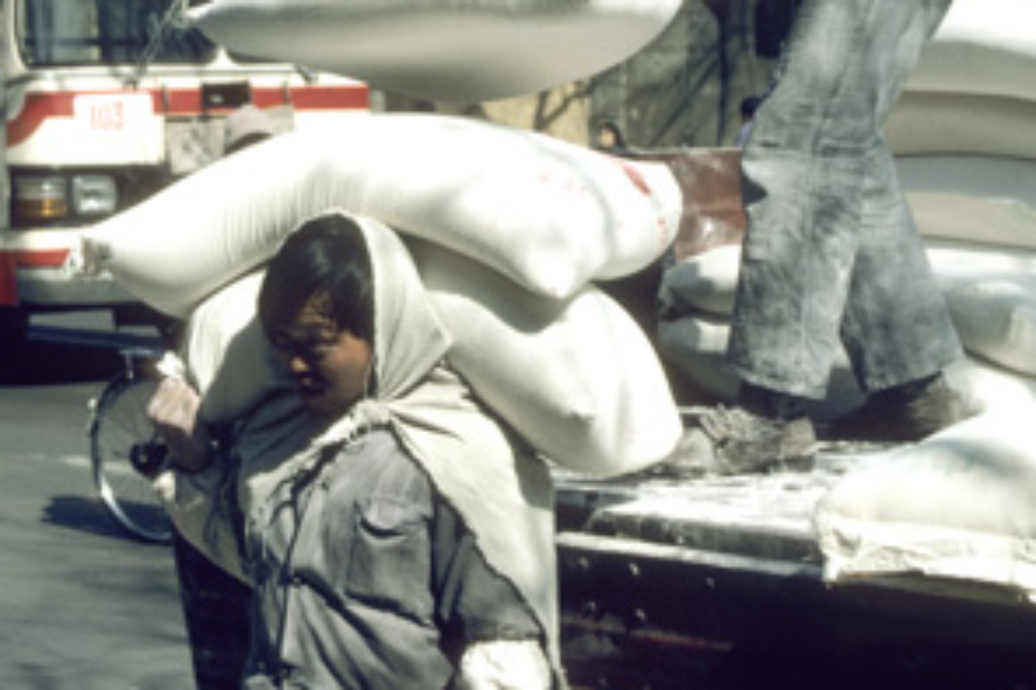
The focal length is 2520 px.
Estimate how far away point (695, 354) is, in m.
5.00
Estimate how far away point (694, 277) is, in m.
5.01
